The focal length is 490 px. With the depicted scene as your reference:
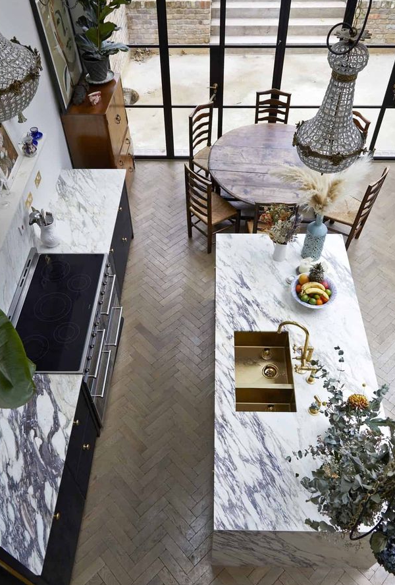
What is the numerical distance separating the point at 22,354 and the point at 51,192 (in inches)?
125

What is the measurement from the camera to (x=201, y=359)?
438 centimetres

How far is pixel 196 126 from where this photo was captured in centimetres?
585

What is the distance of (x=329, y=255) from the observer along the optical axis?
399cm

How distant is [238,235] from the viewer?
4.14 m

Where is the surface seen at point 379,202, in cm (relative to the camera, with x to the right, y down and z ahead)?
(217, -107, 569)

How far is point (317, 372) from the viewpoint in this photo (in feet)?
10.6

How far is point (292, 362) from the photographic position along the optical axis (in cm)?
332

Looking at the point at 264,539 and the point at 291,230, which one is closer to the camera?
the point at 264,539

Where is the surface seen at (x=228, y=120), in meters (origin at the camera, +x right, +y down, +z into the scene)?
(0.39, -2.17, 6.03)

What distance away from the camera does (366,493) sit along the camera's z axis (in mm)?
2160

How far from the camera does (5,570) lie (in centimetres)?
227

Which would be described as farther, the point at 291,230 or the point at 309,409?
the point at 291,230

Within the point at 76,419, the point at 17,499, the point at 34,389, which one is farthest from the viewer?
the point at 76,419

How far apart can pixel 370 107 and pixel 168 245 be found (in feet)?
9.98

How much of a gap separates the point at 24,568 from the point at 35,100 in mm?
3427

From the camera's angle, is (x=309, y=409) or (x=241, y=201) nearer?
(x=309, y=409)

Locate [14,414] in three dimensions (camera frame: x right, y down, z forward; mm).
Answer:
(-1113, 743, 3039)

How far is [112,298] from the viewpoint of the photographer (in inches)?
165

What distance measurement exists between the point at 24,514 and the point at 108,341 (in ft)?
5.43

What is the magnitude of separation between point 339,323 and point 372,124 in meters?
3.62

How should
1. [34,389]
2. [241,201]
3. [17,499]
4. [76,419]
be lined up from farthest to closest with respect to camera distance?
[241,201] → [76,419] → [17,499] → [34,389]

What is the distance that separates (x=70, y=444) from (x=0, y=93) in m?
2.22
